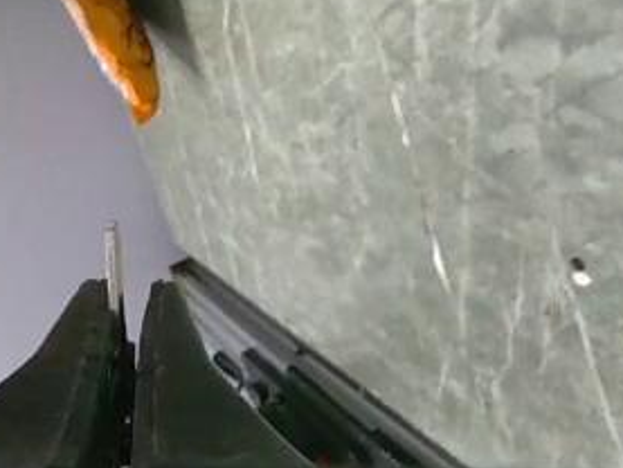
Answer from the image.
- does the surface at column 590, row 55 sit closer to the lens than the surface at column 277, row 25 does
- Yes
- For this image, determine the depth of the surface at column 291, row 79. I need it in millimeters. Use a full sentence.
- The camera depth at the surface at column 291, row 79 is 430 mm.
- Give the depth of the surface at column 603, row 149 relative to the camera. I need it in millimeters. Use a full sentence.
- Relative to the camera, the surface at column 603, row 149 sits at a depth of 258 mm.
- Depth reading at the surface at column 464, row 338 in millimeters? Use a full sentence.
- Measured from the camera, the surface at column 464, row 338 is 386 mm away.
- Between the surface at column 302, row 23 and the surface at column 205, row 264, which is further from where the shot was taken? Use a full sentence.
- Of the surface at column 205, row 264 and the surface at column 302, row 23, the one farther from the camera is the surface at column 205, row 264.
